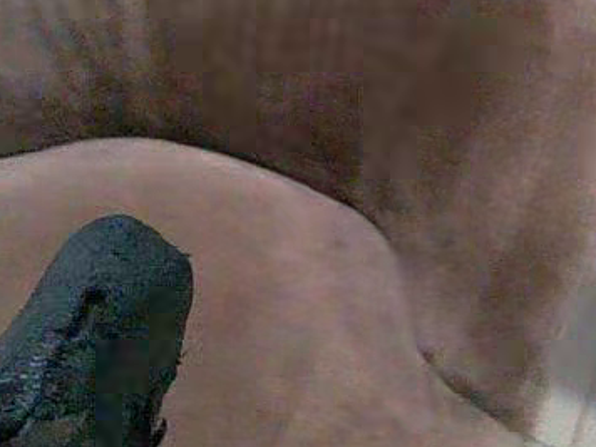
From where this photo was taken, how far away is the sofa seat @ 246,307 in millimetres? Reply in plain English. It's about 646 millimetres away.
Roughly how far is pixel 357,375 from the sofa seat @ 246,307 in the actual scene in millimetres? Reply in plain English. roughly 123 millimetres
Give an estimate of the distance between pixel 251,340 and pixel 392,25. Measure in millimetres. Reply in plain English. Around 362 millimetres, point to point.
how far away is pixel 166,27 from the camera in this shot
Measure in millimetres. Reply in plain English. That's 829 millimetres.
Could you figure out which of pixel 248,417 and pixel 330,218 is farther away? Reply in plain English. Farther: pixel 330,218
